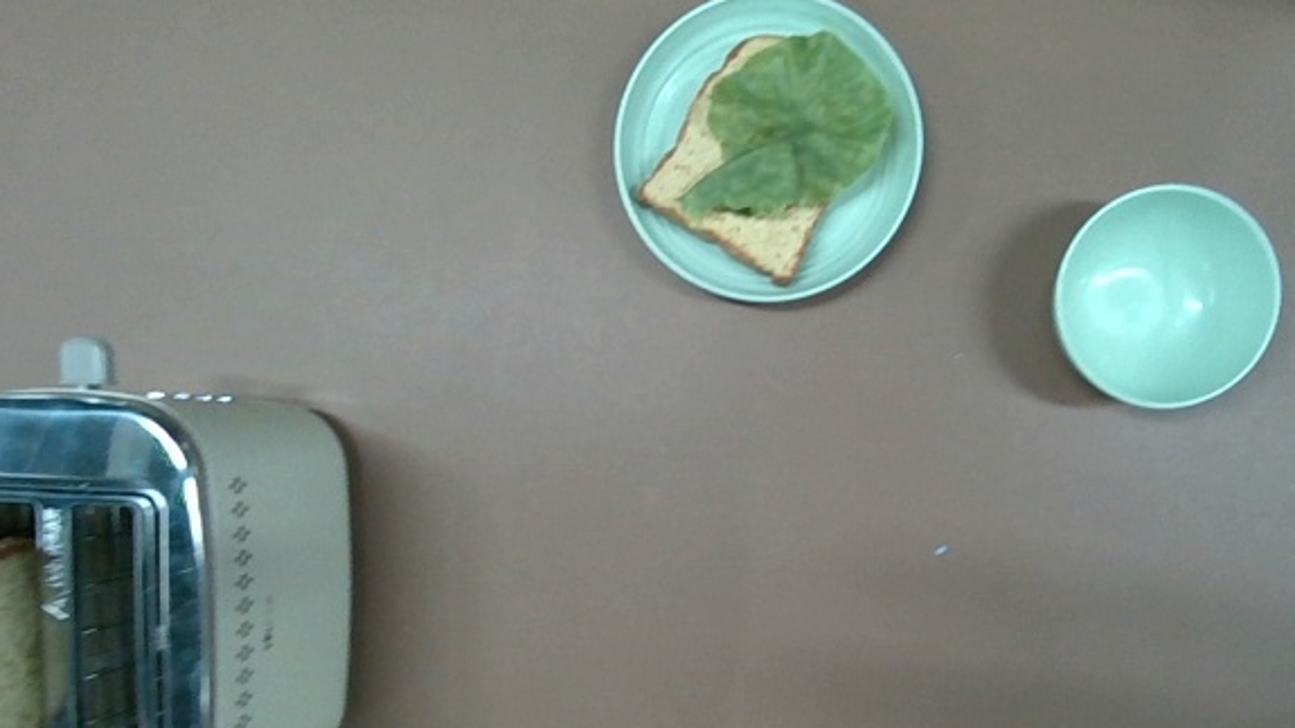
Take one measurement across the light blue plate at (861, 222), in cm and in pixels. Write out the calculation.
Physical size ≈ 20.0 cm
Opposite edges: (615, 145), (922, 145)
Apparent size = 922 - 615 = 307 px
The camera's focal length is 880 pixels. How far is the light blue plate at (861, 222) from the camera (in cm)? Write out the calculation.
Depth = focal length · physical size / apparent size = 880 · 20.0 / 307 = 57.3 cm
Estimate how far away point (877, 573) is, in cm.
60.2
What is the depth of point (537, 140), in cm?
59.2
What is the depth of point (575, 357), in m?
0.601
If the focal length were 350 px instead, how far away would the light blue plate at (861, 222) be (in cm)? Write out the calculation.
Depth = focal length · physical size / apparent size = 350 · 20.0 / 307 = 22.8 cm
